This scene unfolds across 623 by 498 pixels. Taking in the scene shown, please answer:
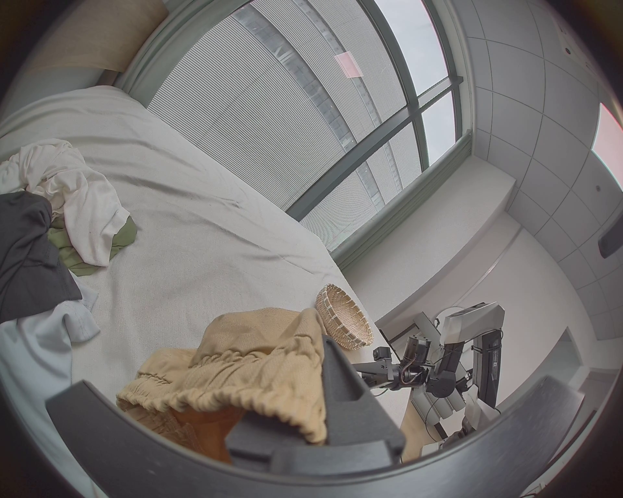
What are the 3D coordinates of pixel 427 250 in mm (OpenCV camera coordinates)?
(1337, 12, 1691)

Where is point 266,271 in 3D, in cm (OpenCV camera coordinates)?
(-13.5, 6.9, 50.4)

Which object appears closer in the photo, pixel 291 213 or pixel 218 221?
pixel 218 221

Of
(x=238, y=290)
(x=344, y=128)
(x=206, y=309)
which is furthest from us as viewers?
(x=344, y=128)

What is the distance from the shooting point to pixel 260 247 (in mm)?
577

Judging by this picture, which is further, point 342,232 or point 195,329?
point 342,232

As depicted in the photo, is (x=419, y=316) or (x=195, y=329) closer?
(x=195, y=329)

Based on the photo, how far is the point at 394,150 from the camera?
4.535ft

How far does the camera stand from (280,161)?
117.7cm

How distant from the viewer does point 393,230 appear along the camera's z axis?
1984 millimetres

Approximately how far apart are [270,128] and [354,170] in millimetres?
776

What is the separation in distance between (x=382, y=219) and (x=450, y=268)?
1304 mm

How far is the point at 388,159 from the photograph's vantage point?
142.6 cm

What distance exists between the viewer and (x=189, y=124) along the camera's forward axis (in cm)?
72.1

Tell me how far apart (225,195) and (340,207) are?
1169 millimetres

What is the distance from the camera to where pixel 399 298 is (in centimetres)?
168.3

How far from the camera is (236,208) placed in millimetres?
637

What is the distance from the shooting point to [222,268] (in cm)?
36.0

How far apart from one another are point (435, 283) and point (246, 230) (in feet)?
7.717

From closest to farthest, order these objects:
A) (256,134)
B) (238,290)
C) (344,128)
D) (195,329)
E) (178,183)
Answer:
(195,329)
(238,290)
(178,183)
(256,134)
(344,128)

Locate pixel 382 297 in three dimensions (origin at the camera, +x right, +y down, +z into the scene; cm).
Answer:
(81.1, 54.5, 179.0)

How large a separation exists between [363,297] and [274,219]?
57.41 inches

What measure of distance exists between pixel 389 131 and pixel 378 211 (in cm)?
86.9
